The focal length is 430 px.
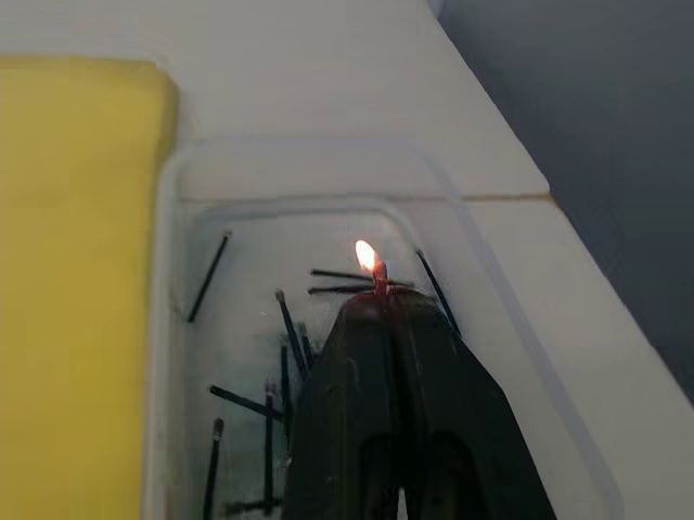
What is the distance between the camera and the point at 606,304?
0.253m

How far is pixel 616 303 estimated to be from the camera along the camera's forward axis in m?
0.256

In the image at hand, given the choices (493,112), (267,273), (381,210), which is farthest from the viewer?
(493,112)

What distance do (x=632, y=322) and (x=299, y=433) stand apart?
258 mm

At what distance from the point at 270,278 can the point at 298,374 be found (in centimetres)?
5.2

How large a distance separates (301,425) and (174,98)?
303 millimetres

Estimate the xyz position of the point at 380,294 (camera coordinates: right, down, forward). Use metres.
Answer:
(0.007, 0.008, 0.090)

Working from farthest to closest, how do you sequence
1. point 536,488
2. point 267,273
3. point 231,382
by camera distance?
point 267,273 → point 231,382 → point 536,488

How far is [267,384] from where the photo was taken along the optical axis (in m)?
0.176

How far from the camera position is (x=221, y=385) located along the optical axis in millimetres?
174

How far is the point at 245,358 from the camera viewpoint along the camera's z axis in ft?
0.596

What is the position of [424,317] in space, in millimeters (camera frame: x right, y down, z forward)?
(14, 11, 77)

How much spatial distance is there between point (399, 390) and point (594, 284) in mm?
242

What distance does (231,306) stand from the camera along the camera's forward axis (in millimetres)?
197

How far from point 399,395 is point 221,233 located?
7.01 inches

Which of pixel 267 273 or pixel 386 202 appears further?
pixel 386 202

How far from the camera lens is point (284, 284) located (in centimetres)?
20.9

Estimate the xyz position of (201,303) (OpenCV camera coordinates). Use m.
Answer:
(-0.069, 0.022, 0.197)

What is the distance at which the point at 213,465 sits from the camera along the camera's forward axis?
15.7cm

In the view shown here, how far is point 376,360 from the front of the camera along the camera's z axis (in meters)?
0.068

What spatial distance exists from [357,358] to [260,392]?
0.118 metres

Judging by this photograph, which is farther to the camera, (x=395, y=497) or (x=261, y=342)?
(x=261, y=342)
